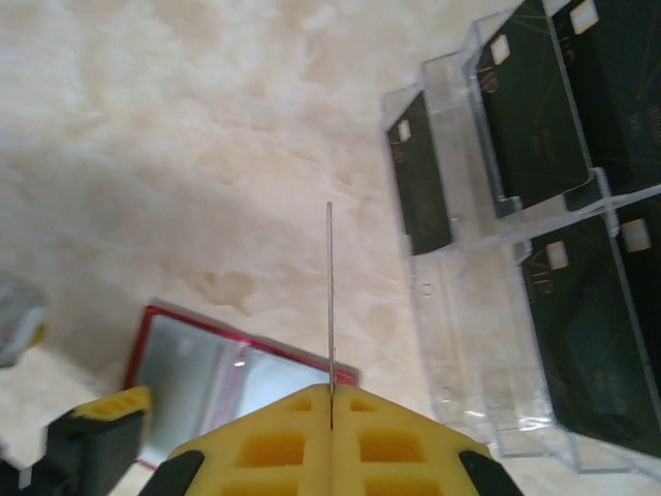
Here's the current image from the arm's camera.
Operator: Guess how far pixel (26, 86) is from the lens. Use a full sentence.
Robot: Pixel (26, 86) is at a depth of 35.0 cm.
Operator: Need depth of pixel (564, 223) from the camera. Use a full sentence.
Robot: The z-distance from the camera to pixel (564, 223) is 16.9 cm.
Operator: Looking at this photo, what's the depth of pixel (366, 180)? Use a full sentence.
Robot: Measured from the camera, pixel (366, 180) is 26.7 cm away.
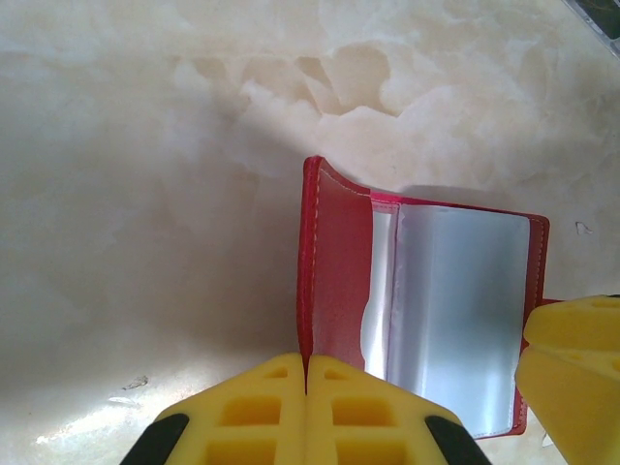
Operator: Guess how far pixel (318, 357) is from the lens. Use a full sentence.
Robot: Pixel (318, 357) is at a depth of 8.7 cm.
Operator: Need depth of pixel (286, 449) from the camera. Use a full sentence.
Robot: The z-distance from the camera to pixel (286, 449) is 5.5 cm.
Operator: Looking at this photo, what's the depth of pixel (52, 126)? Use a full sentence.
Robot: Measured from the camera, pixel (52, 126) is 10.6 cm away.
